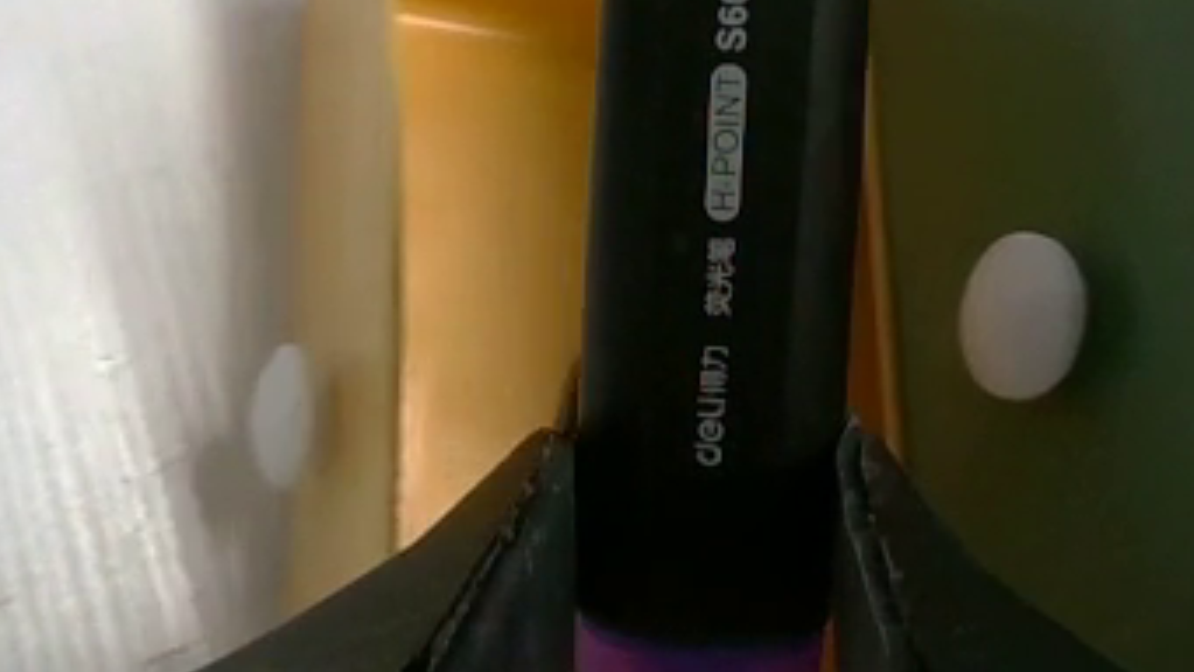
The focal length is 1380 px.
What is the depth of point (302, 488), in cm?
21.2
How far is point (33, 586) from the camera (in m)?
0.21
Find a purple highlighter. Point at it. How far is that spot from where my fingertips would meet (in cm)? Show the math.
Where the fingertips would meet: at (706, 467), depth ≈ 14.9 cm
Purple highlighter: at (730, 117), depth ≈ 12.6 cm
Forward = object depth - fingertip depth = 12.6 - 14.9 = -2.3 cm
Right of the fingertips ≈ 0.3 cm
Down from the fingertips ≈ -3.5 cm
Distance = sqrt(forward^2 + right^2 + down^2) = sqrt((-2.3)^2 + 0.3^2 + (-3.5)^2) = 4.2 cm
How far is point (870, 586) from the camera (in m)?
0.10
